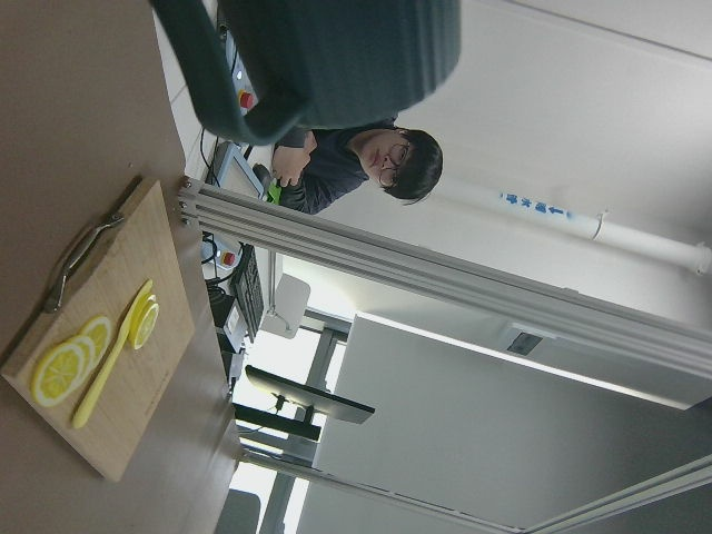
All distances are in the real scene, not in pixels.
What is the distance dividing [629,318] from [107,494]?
0.713 m

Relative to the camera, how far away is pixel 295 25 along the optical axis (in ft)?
0.472

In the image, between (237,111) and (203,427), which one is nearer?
(237,111)

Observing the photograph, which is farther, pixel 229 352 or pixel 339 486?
pixel 339 486

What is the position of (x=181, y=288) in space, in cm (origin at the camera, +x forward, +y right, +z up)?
(71.2, -24.0, -2.6)

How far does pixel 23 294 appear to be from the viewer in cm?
41.6

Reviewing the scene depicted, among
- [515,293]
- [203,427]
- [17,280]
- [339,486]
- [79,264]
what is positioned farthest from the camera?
[339,486]

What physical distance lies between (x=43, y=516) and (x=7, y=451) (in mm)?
140

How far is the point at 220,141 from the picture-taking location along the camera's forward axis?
3.359ft

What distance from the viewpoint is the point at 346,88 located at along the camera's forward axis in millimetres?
158

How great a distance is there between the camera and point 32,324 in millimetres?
439

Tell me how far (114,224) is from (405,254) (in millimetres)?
322

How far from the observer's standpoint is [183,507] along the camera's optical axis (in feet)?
3.652

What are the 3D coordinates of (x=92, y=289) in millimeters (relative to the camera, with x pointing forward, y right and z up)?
(486, -248, -18)

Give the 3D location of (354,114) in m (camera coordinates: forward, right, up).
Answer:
(0.166, -0.001, 0.050)

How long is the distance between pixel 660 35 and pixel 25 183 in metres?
2.664

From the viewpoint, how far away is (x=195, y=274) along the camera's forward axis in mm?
785

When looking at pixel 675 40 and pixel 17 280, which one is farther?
pixel 675 40

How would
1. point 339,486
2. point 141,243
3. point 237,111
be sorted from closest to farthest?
point 237,111 < point 141,243 < point 339,486

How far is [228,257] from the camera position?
114.0cm

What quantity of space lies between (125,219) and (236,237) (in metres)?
0.176

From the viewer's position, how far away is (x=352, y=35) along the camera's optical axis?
5.78 inches

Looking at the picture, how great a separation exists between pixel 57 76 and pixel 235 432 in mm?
1232
